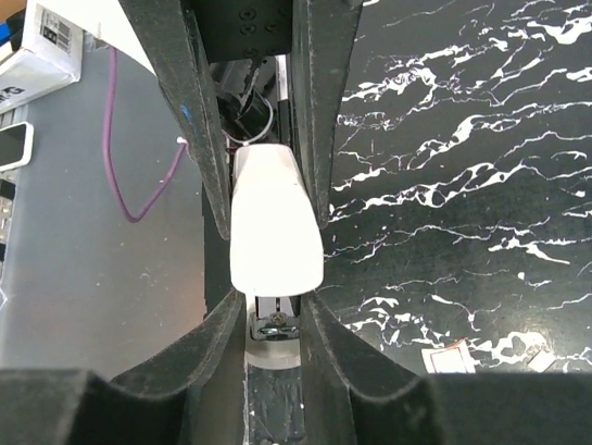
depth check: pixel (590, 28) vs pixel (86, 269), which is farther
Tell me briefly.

Measured from the camera, the farther of pixel (590, 28) and pixel (86, 269) is pixel (86, 269).

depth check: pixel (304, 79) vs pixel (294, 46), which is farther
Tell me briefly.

Measured from the camera, the farther of pixel (304, 79) and pixel (294, 46) is pixel (294, 46).

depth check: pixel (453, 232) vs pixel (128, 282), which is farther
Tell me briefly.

Measured from the camera, the farther of pixel (453, 232) and pixel (128, 282) is pixel (128, 282).

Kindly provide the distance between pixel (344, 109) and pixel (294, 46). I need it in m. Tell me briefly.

The actual distance between pixel (344, 109) and pixel (294, 46) is close to 0.360 meters.

